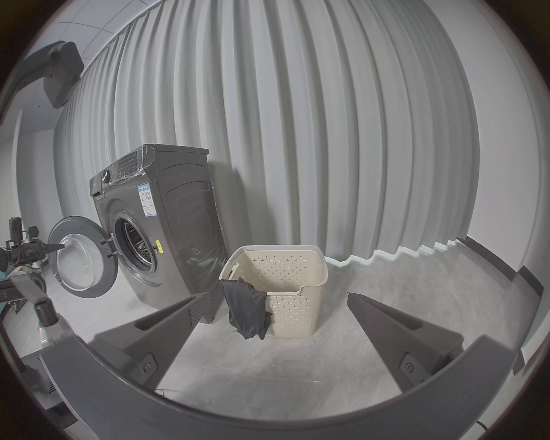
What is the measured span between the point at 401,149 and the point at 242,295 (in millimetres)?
1142

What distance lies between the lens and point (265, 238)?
3.388 ft

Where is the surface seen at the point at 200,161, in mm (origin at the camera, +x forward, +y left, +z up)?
(660, 366, 285)

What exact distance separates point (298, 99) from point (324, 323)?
118.8cm

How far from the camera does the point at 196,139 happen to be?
0.858m

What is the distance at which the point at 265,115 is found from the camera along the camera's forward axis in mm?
766

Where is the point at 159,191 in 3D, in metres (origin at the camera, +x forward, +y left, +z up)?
(0.422, 0.392, 0.096)

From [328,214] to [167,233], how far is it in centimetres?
87.0

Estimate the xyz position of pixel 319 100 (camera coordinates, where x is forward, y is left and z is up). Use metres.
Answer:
(0.695, -0.256, 0.681)

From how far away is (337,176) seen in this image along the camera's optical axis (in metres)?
0.838

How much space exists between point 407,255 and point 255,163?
1.345 meters

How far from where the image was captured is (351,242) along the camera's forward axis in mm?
969

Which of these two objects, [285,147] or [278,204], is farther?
[278,204]

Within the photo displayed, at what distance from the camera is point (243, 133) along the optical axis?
0.780 m

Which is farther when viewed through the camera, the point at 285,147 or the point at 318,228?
the point at 318,228

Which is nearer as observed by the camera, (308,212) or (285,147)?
(285,147)

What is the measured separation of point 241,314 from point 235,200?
2.409 ft

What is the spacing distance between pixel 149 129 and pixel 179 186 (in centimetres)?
87.8

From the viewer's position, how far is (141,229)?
467 mm

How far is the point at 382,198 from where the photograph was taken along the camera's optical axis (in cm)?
83.0

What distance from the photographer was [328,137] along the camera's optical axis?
0.782 metres
